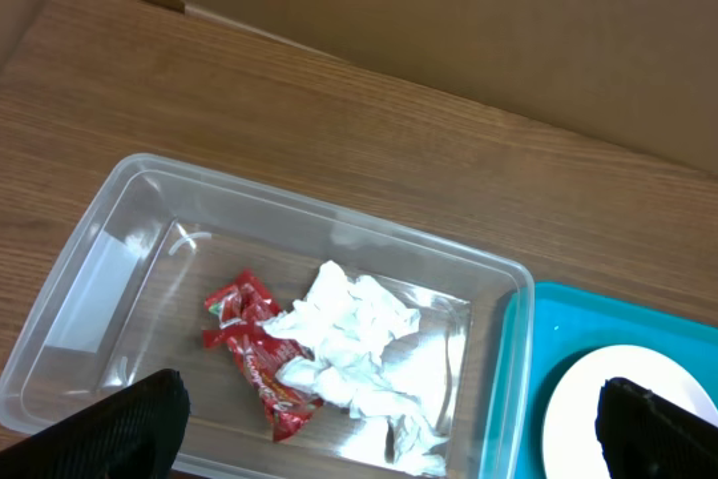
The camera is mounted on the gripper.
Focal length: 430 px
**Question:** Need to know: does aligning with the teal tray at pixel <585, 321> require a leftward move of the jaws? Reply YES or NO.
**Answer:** NO

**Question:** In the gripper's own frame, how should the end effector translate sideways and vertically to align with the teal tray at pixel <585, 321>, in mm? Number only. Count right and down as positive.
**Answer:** [194, 191]

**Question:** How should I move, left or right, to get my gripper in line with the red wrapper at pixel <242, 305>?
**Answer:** left

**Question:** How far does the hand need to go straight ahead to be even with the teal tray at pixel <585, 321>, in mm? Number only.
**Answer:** 284

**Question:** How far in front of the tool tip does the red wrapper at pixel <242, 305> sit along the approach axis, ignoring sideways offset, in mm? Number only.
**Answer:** 223

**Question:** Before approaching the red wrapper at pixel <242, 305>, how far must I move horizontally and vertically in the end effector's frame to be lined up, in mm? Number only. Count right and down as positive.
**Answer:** [-123, 131]

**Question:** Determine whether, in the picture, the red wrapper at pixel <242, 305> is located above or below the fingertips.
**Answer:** above

